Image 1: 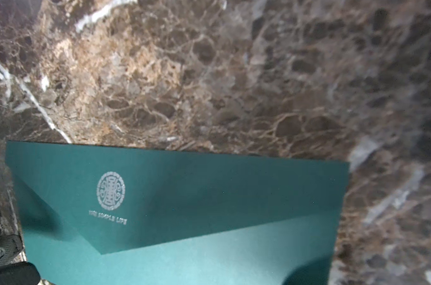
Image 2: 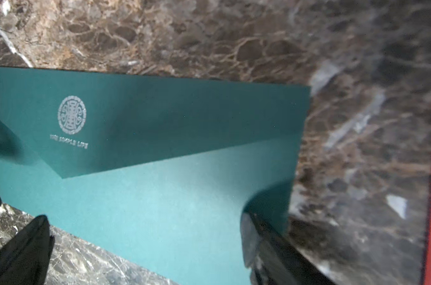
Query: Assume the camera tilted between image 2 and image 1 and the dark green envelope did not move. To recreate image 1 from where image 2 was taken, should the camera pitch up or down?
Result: up
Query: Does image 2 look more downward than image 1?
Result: yes
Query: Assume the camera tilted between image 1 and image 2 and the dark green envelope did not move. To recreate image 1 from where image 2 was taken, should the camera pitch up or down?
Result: up
